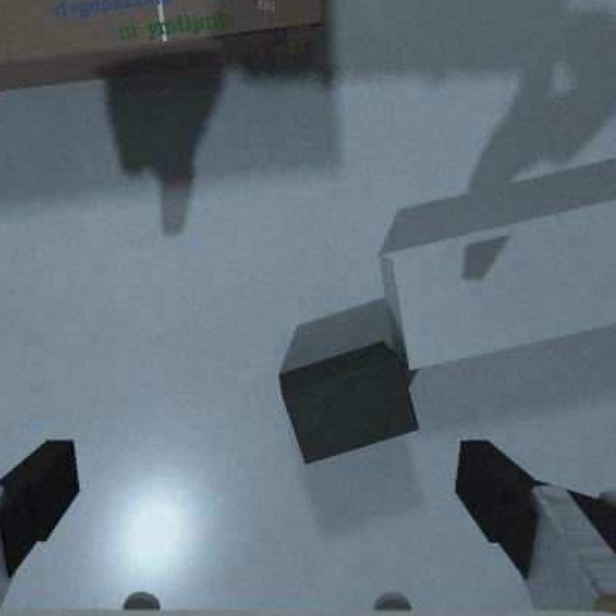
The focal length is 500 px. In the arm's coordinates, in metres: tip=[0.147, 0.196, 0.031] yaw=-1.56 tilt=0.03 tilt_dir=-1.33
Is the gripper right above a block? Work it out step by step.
Block: at (348, 401)
Going straight down, the gripper lands at: (261, 374)
Gap right in the image ≈ 0.032 m
Gap up in the image ≈ -0.002 m
Image right, in the arm's axes = (cos(yaw), sin(yaw)) = (cos(-1.56), sin(-1.56)) = (0.011, -1.000)
Image up, in the arm's axes = (-sin(yaw), cos(yaw)) = (1.000, 0.011)
Move = gap right × image right + gap up × image up = 0.032 × (0.011, -1.000) + (-0.002) × (1.000, 0.011) = (-0.002, -0.032) m
New position = tip + move = (0.147, 0.196) + (-0.002, -0.032) = (0.145, 0.164) m
Length of the move = √((-0.002)² + (-0.032)²) = 0.032 m
Lined up (within 0.02 m)? 0.032 ≥ 0.02, so no
